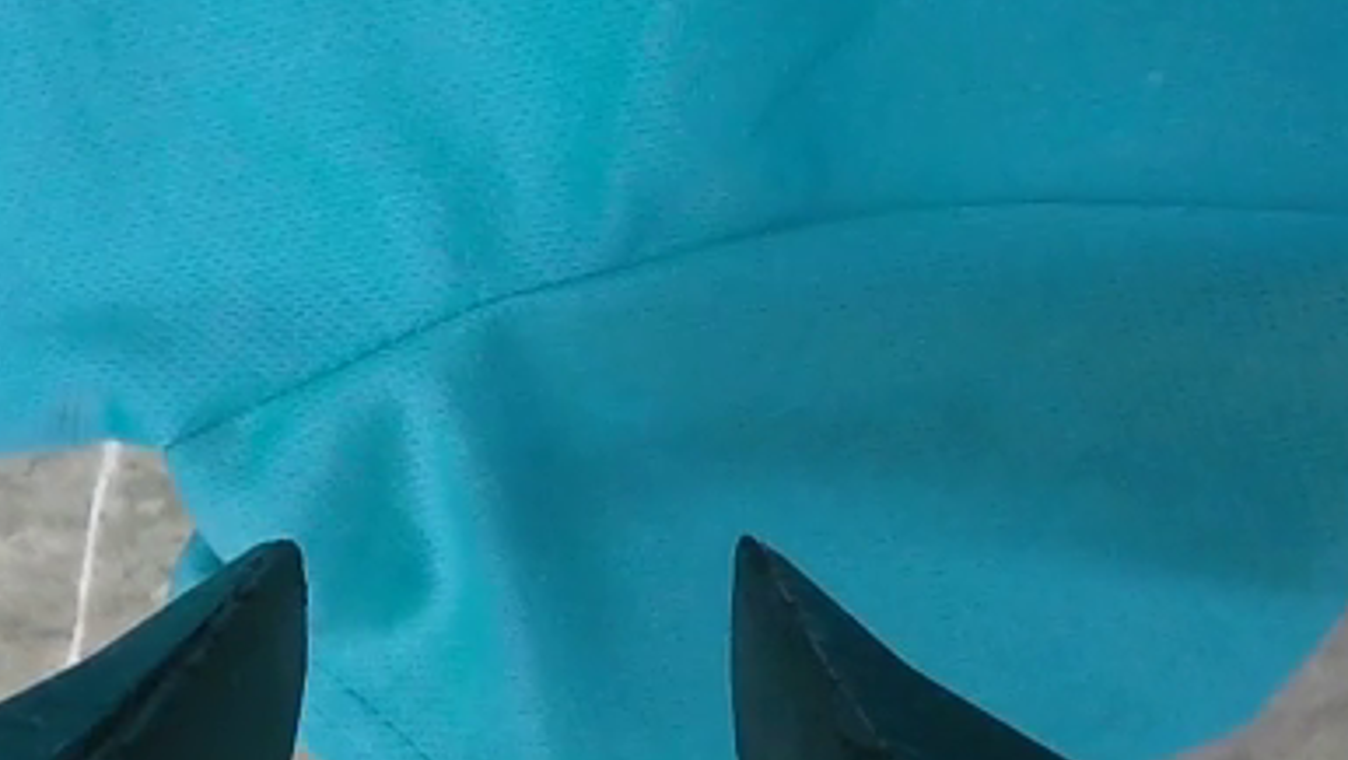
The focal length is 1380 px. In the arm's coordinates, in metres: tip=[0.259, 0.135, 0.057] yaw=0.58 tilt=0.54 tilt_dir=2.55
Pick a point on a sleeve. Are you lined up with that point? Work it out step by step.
Sleeve: pixel (814, 488)
Spot straight below the gripper: (601, 422)
Gap right in the image ≈ 0.029 m
Gap up in the image ≈ -0.007 m
Image right, in the arm's axes = (cos(yaw), sin(yaw)) = (cos(0.58), sin(0.58)) = (0.836, 0.548)
Image up, in the arm's axes = (-sin(yaw), cos(yaw)) = (-0.548, 0.836)
Move = gap right × image right + gap up × image up = 0.029 × (0.836, 0.548) + (-0.007) × (-0.548, 0.836) = (0.028, 0.010) m
Goal = tip + move = (0.259, 0.135) + (0.028, 0.010) = (0.287, 0.145) m
Length of the move = √(0.028² + 0.010²) = 0.030 m
Lined up (within 0.02 m)? 0.030 ≥ 0.02, so no
